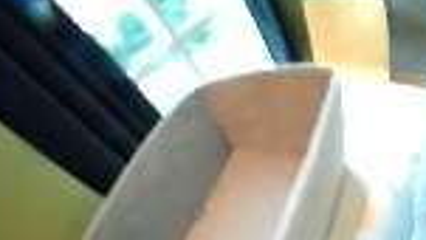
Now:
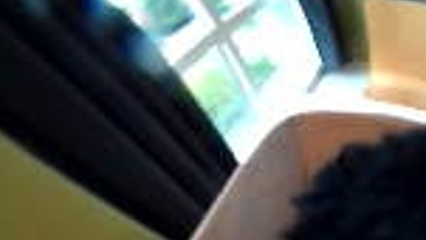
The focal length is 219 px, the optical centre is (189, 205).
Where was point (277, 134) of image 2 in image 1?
[195, 101]
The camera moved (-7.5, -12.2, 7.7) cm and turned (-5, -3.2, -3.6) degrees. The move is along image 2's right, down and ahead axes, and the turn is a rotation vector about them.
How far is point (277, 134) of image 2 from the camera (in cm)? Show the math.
Match in image 1: (195, 101)
Lens distortion: too large to triangulate
Depth ≈ 27.6 cm
